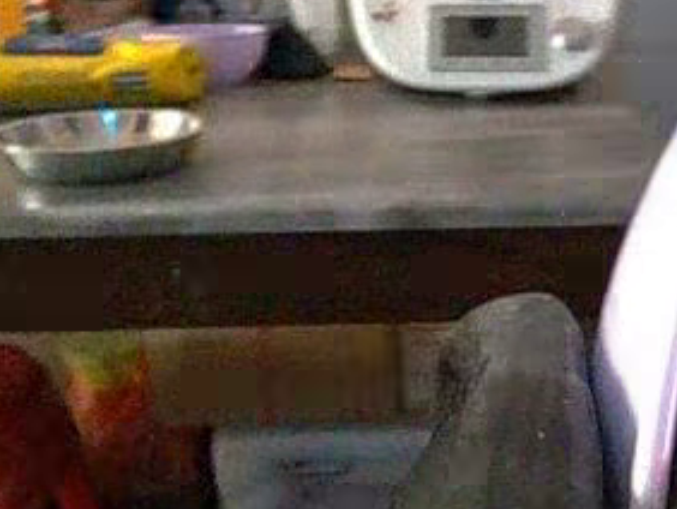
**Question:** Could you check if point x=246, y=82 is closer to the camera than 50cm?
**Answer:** no

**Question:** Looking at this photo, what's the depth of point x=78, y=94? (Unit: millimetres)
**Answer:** 969mm

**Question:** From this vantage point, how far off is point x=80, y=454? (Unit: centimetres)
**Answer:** 108.1cm

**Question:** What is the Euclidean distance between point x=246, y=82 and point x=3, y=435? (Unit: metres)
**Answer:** 0.453m

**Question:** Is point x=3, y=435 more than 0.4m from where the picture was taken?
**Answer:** yes

